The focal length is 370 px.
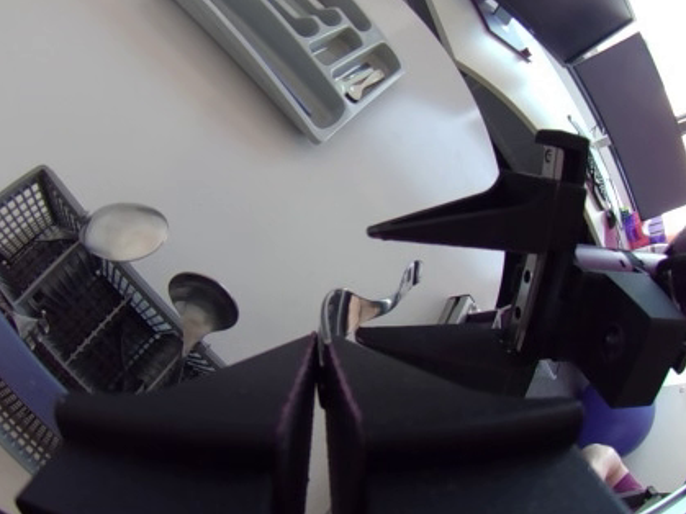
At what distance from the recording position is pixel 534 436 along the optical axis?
0.132 feet

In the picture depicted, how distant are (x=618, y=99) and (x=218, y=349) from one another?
5.798 ft

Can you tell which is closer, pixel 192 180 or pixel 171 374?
pixel 171 374

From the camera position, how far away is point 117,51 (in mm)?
326

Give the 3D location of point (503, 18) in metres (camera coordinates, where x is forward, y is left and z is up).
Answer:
(1.126, -0.641, 0.910)

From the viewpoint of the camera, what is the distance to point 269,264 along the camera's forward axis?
0.393 meters

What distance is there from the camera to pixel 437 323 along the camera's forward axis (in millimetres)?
532

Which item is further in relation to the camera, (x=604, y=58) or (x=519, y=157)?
(x=519, y=157)

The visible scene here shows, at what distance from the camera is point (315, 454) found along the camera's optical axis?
37.3cm

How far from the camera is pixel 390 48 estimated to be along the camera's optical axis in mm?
562

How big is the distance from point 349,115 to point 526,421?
1.577 feet

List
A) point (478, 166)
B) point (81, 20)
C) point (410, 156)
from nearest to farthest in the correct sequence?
point (81, 20) → point (410, 156) → point (478, 166)

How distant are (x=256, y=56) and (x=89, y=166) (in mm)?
227

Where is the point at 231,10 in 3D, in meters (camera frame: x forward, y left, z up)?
(0.425, 0.153, 0.349)

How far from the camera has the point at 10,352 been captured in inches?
3.42

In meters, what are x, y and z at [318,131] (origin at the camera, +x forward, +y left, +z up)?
(0.431, 0.029, 0.151)

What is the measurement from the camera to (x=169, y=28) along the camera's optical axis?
0.371m

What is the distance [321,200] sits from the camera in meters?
0.453

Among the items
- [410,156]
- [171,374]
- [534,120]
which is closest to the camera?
[171,374]

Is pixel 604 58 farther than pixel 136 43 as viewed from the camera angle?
Yes

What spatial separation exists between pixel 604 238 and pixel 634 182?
0.435 m

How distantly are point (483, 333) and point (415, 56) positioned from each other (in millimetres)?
652

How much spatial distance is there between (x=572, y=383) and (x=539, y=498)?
10.233 ft
